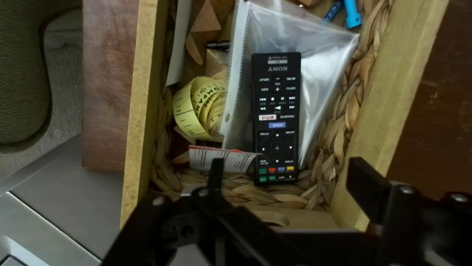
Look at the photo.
Q1. If this photo were rotated 90 degrees clockwise, would the yellow measuring tape be above or below the black Sony remote?
A1. above

Q2. From the camera's view, which side of the yellow measuring tape faces away from the black Sony remote, left or right, so a sideways reach there won't hit the black Sony remote?
A2. left

Q3. If a printer prints this photo starting from its bottom edge, which of the paper slip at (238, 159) or the yellow measuring tape gets printed first?
A3. the paper slip

